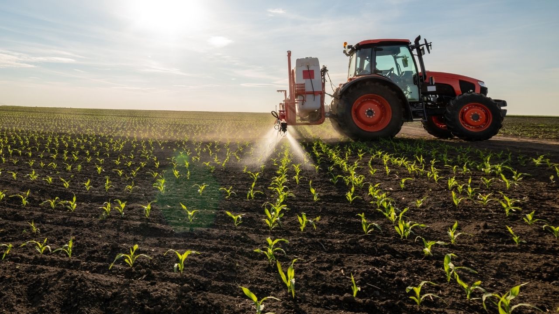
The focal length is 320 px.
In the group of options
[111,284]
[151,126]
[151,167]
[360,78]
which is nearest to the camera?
[111,284]

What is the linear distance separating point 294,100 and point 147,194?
5650 millimetres

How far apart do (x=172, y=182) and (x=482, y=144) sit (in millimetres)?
8162

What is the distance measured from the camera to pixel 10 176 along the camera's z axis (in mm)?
6082

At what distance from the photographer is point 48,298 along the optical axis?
2.41 metres

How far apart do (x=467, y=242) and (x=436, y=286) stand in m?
0.98

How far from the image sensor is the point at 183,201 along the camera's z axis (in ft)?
15.3

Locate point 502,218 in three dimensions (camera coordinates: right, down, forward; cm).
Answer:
(258, 71, 377)

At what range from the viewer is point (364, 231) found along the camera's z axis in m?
3.42

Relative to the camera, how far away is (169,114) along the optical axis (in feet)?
136

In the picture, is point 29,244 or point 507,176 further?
point 507,176

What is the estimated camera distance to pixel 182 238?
134 inches

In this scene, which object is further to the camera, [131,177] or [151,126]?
[151,126]

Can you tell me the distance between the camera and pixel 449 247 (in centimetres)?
310

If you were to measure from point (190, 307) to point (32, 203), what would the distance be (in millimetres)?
3644

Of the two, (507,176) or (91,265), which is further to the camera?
(507,176)

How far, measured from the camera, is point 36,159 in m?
8.11

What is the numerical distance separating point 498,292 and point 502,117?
329 inches

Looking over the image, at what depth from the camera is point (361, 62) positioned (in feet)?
30.8

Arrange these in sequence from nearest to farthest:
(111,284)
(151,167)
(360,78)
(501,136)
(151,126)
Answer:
1. (111,284)
2. (151,167)
3. (360,78)
4. (501,136)
5. (151,126)

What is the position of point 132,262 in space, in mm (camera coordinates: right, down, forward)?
(-1250, 898, 2756)

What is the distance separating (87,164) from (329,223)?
6.37 m

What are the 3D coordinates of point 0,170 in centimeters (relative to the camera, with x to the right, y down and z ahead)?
(-550, 27, 640)
